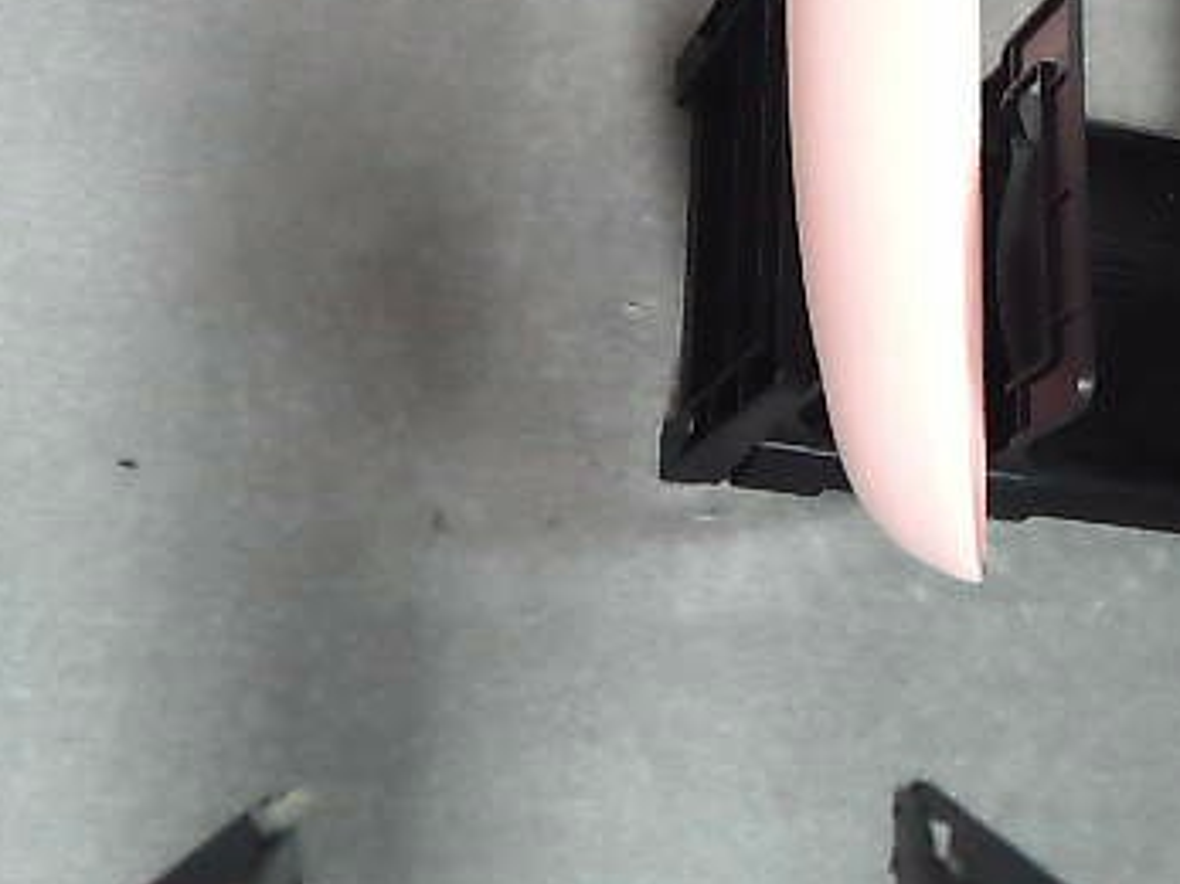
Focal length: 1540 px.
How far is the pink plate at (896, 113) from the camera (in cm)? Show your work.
True size ~ 2.9 cm
Opposite edges: (792, 115), (976, 112)
Size in the image = sqrt((976 - 792)**2 + (115 - 112)**2) = 184 px
Depth = focal length * true size / size in the image = 1540 * 2.9 / 184 = 24.3 cm
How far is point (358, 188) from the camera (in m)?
0.391
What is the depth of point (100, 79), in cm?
38.1
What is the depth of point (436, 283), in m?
0.389
